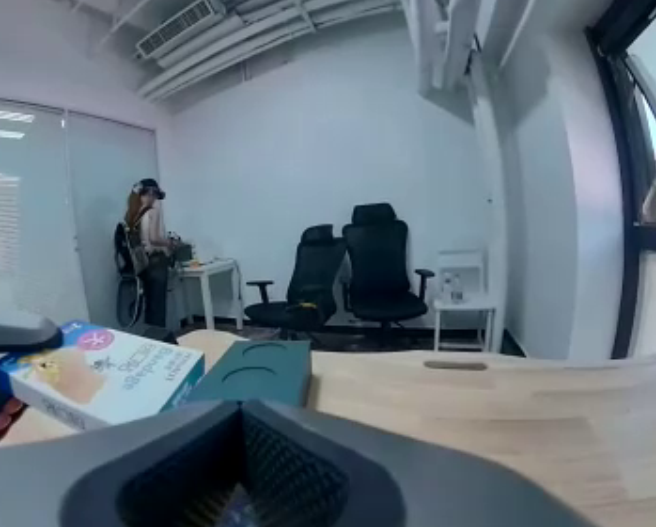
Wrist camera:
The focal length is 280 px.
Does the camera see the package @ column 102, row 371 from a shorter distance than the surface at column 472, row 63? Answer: yep
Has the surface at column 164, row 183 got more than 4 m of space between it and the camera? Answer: nope
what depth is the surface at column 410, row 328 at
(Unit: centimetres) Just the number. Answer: 251.1
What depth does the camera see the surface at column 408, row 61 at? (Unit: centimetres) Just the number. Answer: 222.1
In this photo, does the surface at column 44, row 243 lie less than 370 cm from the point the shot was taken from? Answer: yep
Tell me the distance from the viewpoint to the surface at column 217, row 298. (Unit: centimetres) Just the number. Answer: 302.2
